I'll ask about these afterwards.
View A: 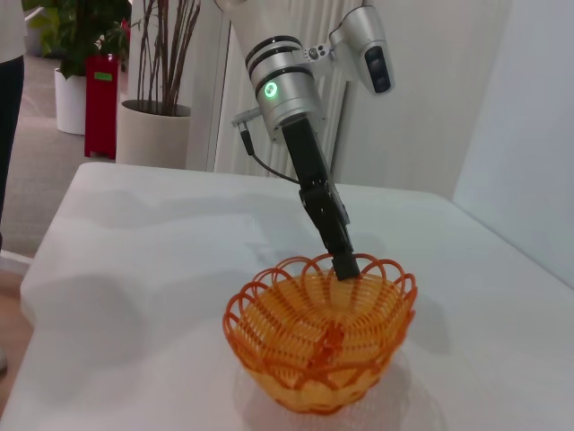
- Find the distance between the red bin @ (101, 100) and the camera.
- About 3.304 metres
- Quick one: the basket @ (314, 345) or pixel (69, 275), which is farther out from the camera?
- Pixel (69, 275)
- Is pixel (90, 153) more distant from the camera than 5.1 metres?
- No
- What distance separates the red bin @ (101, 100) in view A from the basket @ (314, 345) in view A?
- About 3.220 metres
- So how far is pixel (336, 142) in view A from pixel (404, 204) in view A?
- About 1.117 metres
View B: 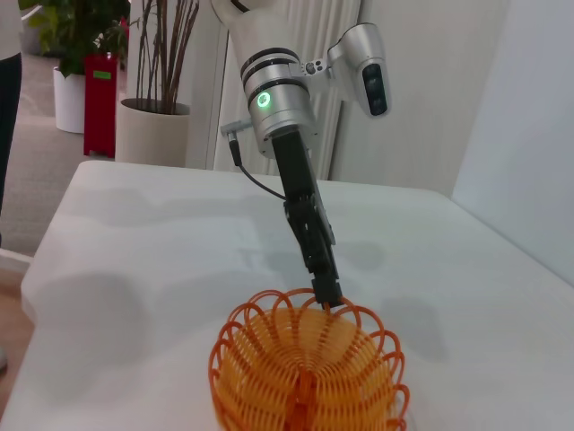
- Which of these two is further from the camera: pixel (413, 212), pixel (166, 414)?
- Pixel (413, 212)
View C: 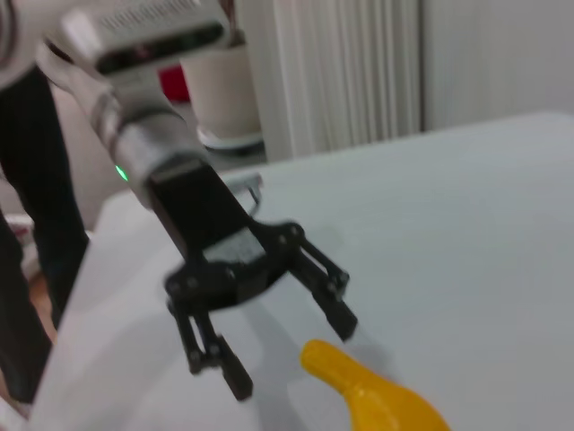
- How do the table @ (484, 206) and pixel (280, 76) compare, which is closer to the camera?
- The table @ (484, 206)
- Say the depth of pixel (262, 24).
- About 1.656 metres
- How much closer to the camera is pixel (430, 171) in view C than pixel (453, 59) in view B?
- 0.613 metres
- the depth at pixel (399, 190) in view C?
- About 0.614 metres
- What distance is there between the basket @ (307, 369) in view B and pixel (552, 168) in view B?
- About 0.508 metres
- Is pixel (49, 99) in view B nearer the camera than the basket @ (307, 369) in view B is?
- No
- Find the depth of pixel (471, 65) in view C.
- About 1.345 metres
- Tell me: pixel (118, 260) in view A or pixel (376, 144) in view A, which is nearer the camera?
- Pixel (118, 260) in view A
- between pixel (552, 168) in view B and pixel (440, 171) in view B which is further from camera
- Pixel (440, 171) in view B
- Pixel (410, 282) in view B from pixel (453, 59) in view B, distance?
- About 0.815 metres
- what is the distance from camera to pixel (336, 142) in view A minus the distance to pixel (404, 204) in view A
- About 1.088 metres
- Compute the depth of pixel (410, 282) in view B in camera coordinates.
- About 0.605 metres
